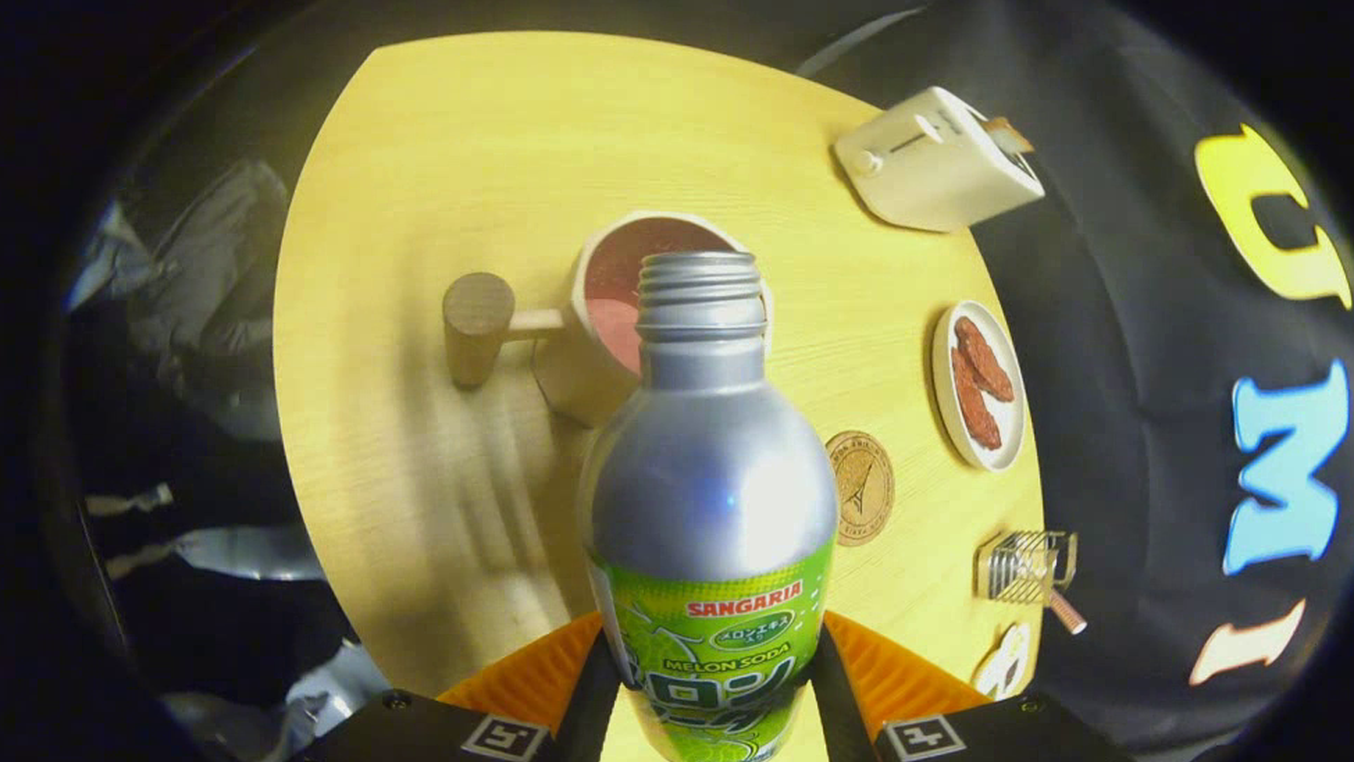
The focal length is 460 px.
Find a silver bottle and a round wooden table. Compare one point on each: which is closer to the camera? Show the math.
Silver bottle: at (705, 492), depth ~ 8.4 cm
Round wooden table: at (469, 173), depth ~ 22.4 cm
Depths: 8.4 < 22.4
Answer: silver bottle
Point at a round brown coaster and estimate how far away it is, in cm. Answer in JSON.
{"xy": [861, 487], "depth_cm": 33.7}
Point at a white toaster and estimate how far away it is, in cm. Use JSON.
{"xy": [939, 159], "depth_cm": 31.2}
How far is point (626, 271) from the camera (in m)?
0.216
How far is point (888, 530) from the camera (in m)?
0.349
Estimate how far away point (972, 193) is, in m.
0.340
